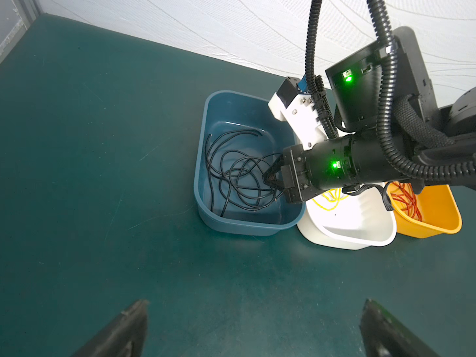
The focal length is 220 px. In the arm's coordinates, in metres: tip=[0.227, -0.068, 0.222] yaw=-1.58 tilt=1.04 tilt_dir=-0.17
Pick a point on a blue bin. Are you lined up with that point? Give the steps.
Blue bin: pixel (241, 226)
Where the gripper would land, going straight down: (202, 328)
Error right in the picture ≈ 0.034 m
Error up in the picture ≈ 0.106 m
Picture right, in the arm's axes = (cos(yaw), sin(yaw)) = (cos(-1.58), sin(-1.58)) = (-0.009, -1.000)
Picture up, in the arm's axes = (-sin(yaw), cos(yaw)) = (1.000, -0.009)
Move = error right × picture right + error up × picture up = 0.034 × (-0.009, -1.000) + 0.106 × (1.000, -0.009) = (0.106, -0.035) m
New position = tip + move = (0.227, -0.068) + (0.106, -0.035) = (0.333, -0.103) m
Length of the move = √(0.106² + (-0.035)²) = 0.112 m
Lined up (within 0.02 m)? 0.112 ≥ 0.02, so no
